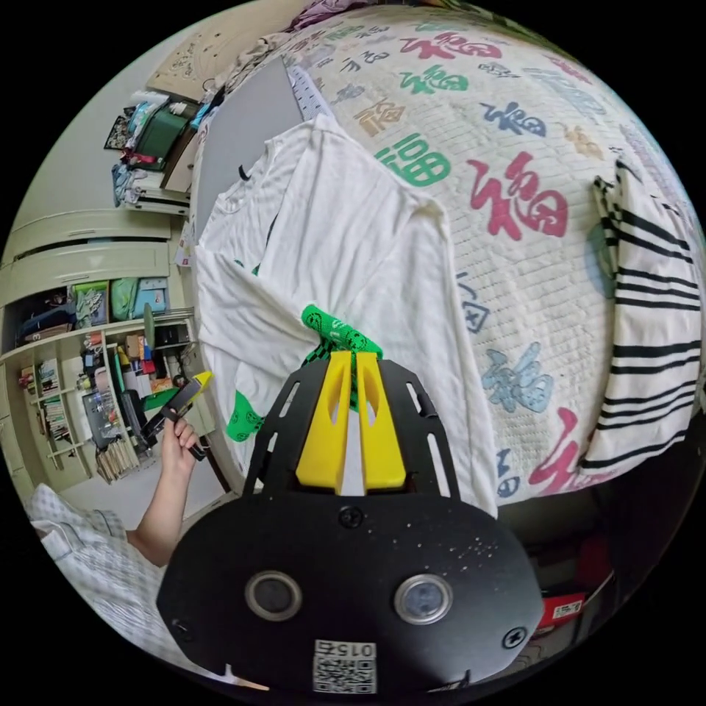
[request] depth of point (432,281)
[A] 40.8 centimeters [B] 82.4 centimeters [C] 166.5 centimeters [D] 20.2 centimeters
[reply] [D]
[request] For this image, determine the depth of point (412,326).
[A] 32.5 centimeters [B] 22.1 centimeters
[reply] [B]
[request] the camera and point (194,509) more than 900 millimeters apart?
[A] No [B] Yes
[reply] [B]
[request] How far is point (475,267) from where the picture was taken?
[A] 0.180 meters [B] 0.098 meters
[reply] [A]
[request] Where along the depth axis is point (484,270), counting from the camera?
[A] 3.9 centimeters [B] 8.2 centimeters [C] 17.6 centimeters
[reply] [C]
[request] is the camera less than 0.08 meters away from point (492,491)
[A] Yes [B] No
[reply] [B]
